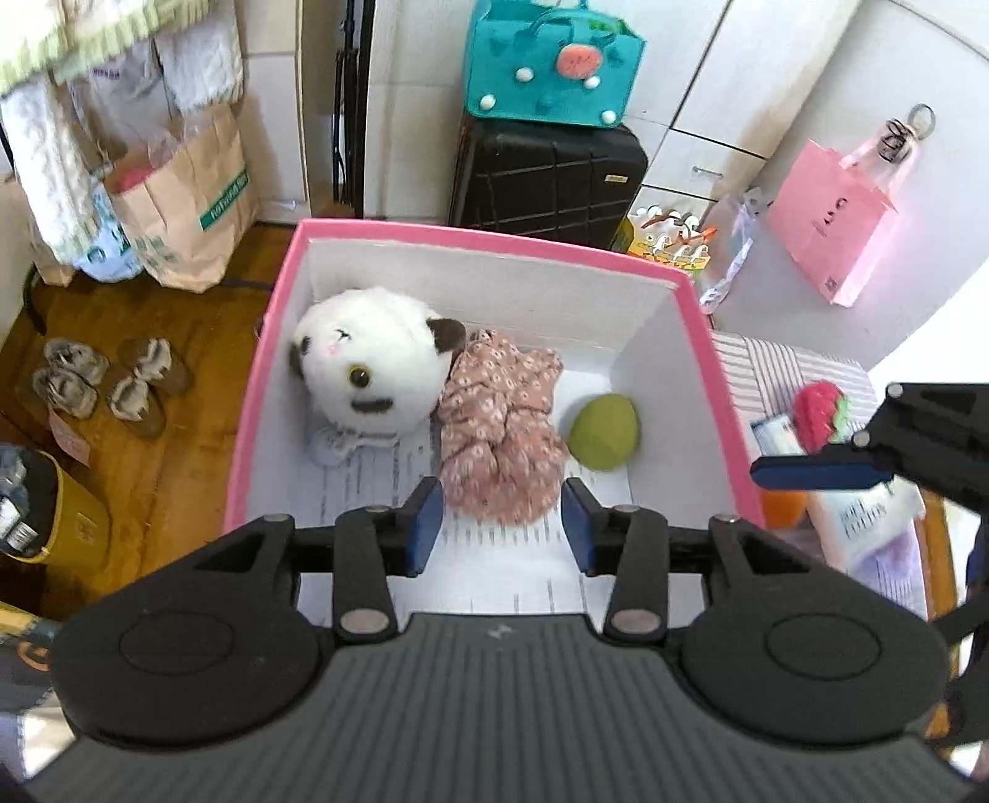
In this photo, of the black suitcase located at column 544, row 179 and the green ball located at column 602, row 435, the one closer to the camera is the green ball.
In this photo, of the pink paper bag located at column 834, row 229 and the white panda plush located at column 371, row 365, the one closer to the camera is the white panda plush.
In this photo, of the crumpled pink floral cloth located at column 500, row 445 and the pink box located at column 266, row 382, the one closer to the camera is the pink box.
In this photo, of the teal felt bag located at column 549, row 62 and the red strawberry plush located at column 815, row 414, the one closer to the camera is the red strawberry plush.
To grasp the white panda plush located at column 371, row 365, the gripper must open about 78 millimeters.
